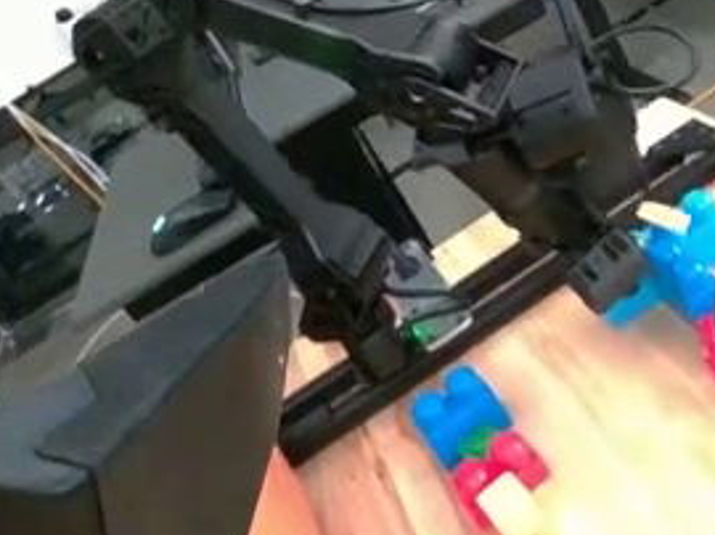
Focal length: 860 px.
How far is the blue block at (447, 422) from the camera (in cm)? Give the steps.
Actual size ≈ 6.2 cm
Opposite edges: (423, 440), (490, 392)
Apparent size = sqrt((490 - 423)^2 + (440 - 392)^2) = 82 px
Distance from the camera = focal length * actual size / apparent size = 860 * 6.2 / 82 = 65.0 cm
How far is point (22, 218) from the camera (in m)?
3.455
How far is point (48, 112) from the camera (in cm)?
312.0
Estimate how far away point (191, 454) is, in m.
0.074
